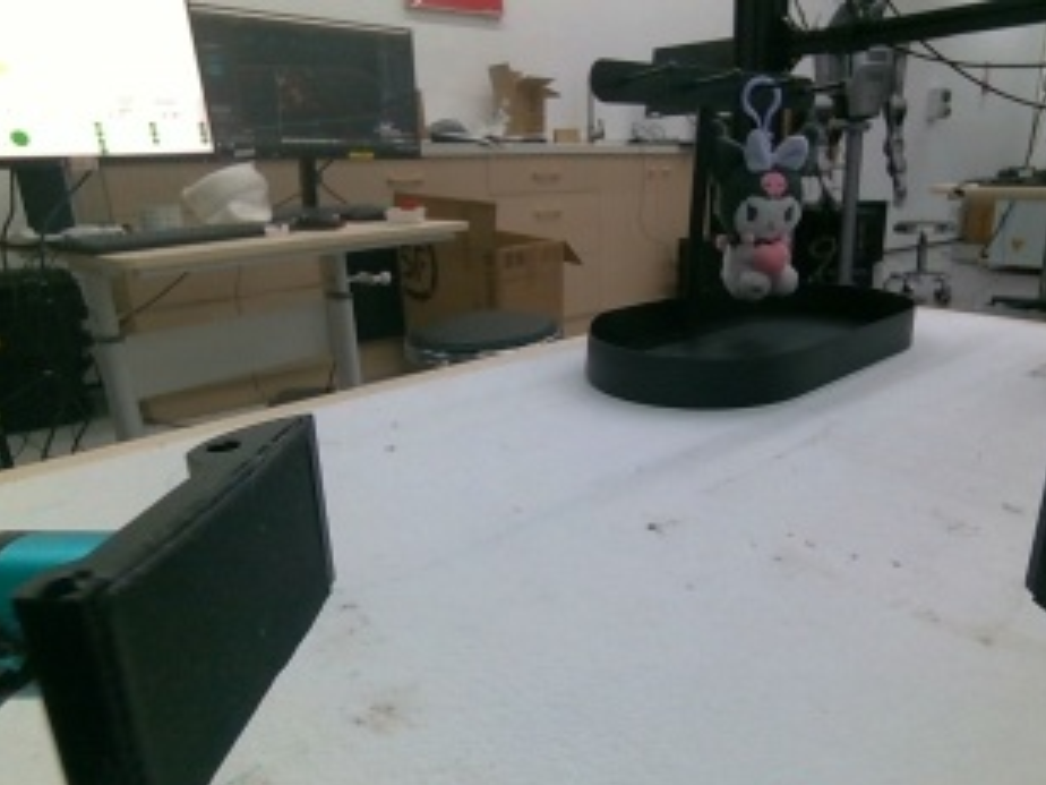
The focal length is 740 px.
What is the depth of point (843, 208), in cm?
349.5
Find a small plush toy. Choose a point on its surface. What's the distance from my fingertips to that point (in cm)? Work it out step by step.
Where the fingertips would meet: at (668, 456), depth: about 11.4 cm
Small plush toy: at (752, 168), depth: about 51.8 cm
Forward = object depth - fingertip depth = 51.8 - 11.4 = 40.4 cm
Right of the fingertips: about 9.3 cm
Down from the fingertips: about -17.6 cm
Total distance = sqrt(forward^2 + right^2 + down^2) = sqrt(40.4^2 + 9.3^2 + (-17.6)^2) = 45.0 cm
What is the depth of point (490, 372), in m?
0.502
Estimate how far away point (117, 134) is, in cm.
149.4
